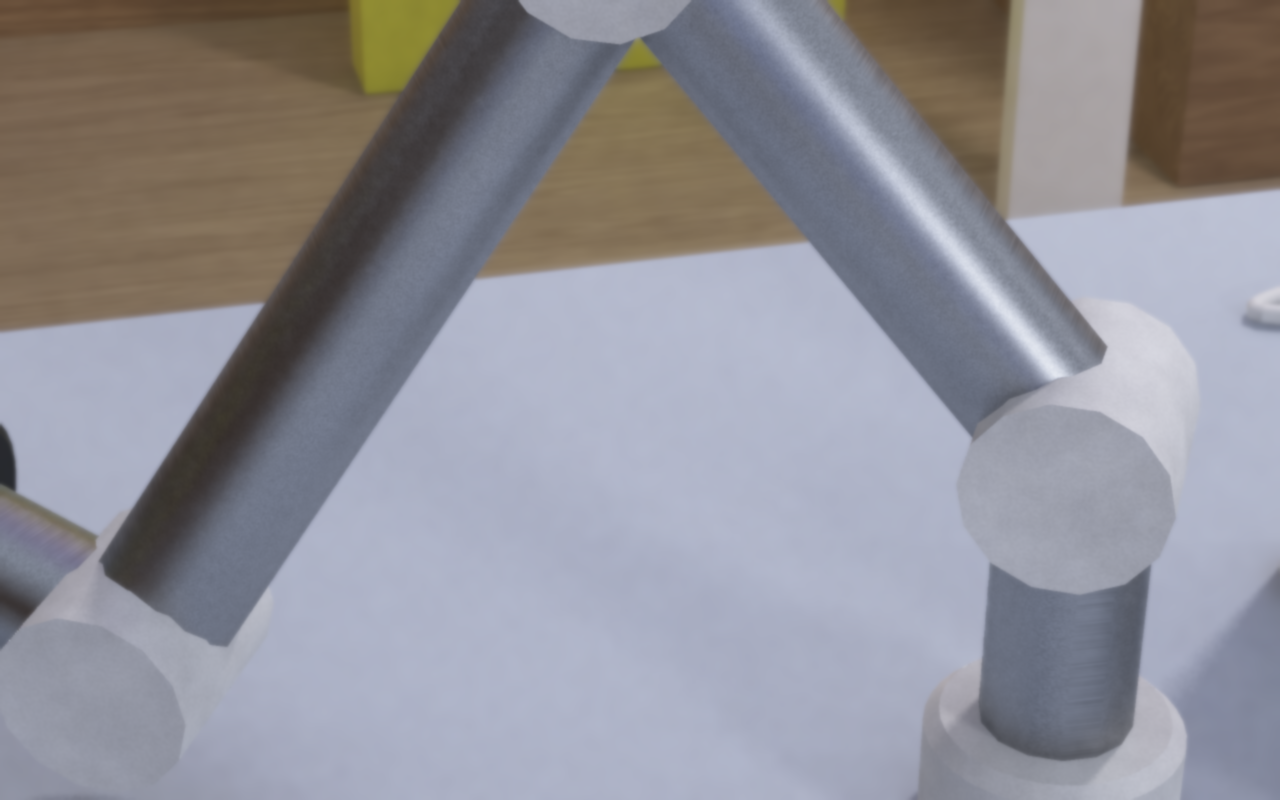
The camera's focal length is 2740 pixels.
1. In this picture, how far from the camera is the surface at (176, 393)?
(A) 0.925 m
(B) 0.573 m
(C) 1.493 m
(A) 0.925 m
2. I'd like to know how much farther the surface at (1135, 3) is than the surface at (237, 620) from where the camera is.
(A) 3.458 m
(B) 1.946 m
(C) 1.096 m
(B) 1.946 m
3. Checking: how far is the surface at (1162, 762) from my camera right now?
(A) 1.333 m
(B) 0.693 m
(B) 0.693 m
